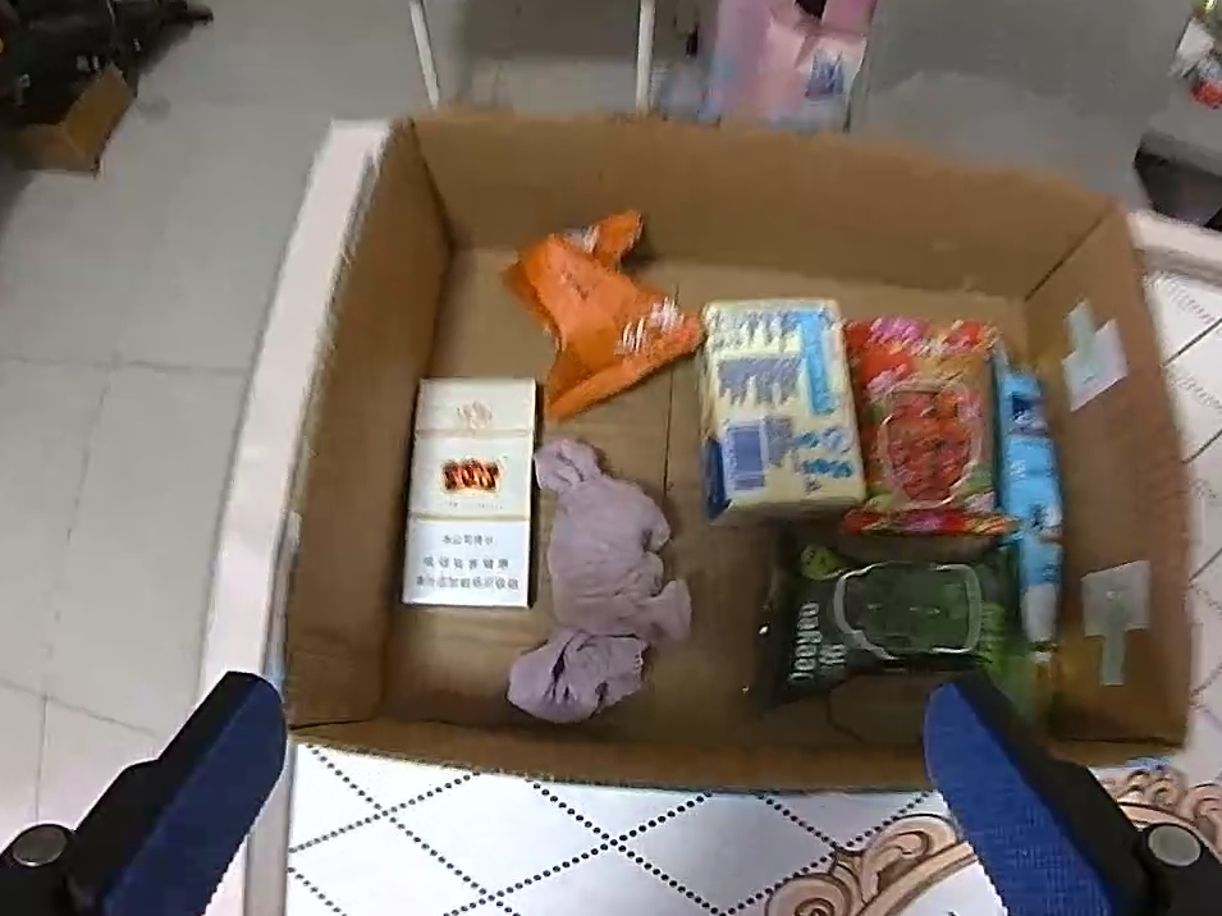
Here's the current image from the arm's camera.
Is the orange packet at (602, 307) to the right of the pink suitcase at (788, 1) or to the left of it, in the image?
Left
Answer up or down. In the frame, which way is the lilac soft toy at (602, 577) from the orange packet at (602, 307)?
Down
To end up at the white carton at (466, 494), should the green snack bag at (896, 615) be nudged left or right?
Left
